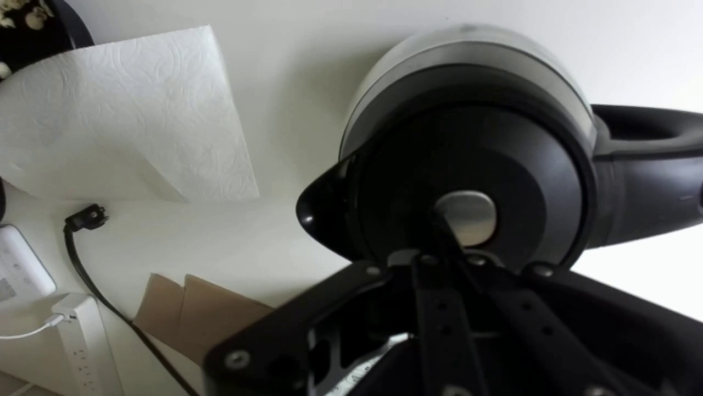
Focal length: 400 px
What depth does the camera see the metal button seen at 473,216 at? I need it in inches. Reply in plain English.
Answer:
Looking through the camera, the metal button seen at 473,216 is about 6.6 inches away.
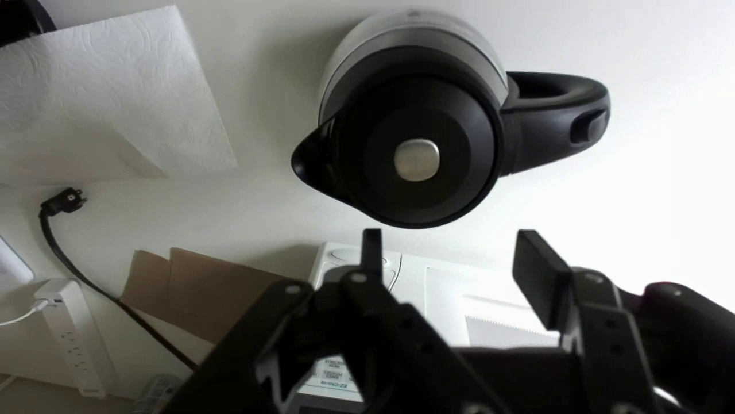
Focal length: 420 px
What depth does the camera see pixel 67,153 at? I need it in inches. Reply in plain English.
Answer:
Looking through the camera, pixel 67,153 is about 18.8 inches away.
